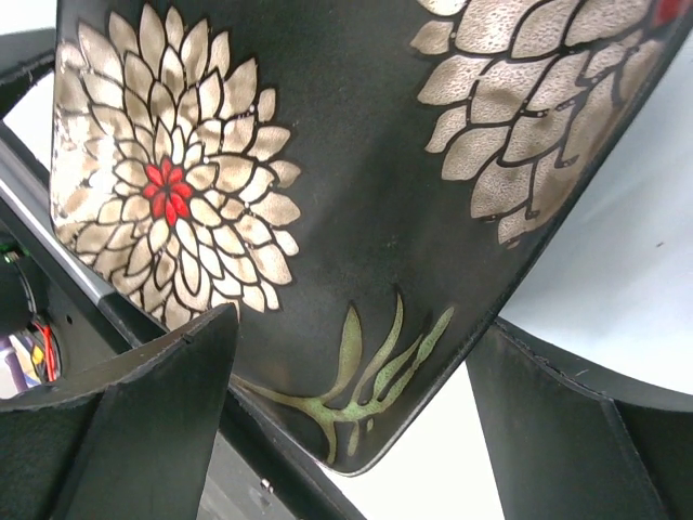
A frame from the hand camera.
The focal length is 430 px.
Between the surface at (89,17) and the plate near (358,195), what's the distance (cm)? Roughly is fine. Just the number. 14
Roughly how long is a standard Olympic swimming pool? 50 metres
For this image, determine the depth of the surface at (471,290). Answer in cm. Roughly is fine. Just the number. 14
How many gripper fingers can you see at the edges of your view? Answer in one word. Two
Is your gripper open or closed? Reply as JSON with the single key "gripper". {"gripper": "open"}
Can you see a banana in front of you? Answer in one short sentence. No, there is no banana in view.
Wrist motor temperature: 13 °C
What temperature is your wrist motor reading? 13 °C
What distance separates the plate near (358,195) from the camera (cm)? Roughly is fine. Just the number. 15
